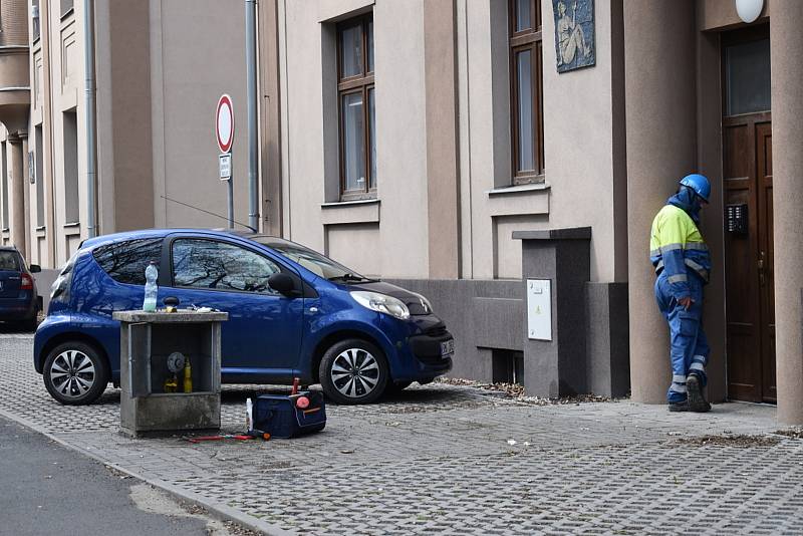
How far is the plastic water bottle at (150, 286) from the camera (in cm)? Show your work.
Edge pixels: (152, 261), (149, 312)
Physical size ≈ 38.9 cm
Apparent size = √((152 - 149)² + (312 - 261)²) = 51 px
Focal length ≈ 1350 px
Distance = focal length · physical size / apparent size = 1350 · 38.9 / 51 = 1029.7 cm
